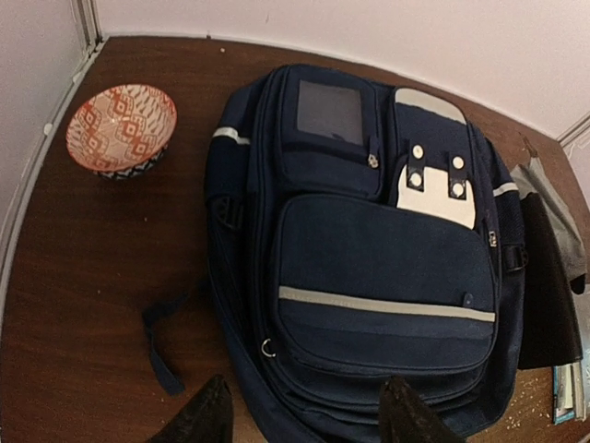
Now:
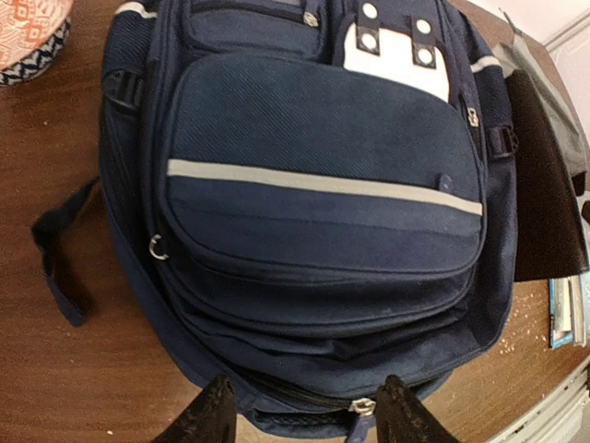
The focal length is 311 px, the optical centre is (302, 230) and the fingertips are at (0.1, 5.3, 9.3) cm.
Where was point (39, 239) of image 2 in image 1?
[146, 322]
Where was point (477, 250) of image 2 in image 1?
[489, 349]
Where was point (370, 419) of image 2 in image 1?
out of view
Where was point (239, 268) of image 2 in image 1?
[325, 365]
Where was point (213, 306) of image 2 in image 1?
[305, 390]
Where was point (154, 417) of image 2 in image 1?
out of view
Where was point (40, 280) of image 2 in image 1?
[140, 354]
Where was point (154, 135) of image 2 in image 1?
[260, 259]
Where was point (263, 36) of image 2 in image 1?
[337, 176]
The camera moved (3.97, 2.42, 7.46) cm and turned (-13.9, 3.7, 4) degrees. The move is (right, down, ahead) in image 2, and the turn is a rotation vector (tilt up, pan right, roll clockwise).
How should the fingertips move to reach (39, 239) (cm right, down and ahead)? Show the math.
In image 1: (146, 322)
Lens distortion: too large to triangulate
Depth ≈ 16.6 cm
Right of the camera ≈ -18.8 cm
Down from the camera ≈ 0.6 cm
Offset = (right, down, depth) - fingertips = (-18.8, 0.6, 16.6) - (0.1, 5.3, 9.3) = (-18.9, -4.7, 7.3) cm
If I closed now, would that point be between the fingertips? no
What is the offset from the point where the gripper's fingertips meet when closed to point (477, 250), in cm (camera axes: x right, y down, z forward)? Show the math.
In image 1: (489, 349)
Lens distortion: too large to triangulate
Depth ≈ 21.2 cm
Right of the camera ≈ 13.3 cm
Down from the camera ≈ 1.5 cm
Offset = (right, down, depth) - fingertips = (13.3, 1.5, 21.2) - (0.1, 5.3, 9.3) = (13.2, -3.8, 11.9) cm
If I closed now, would that point be between the fingertips? no
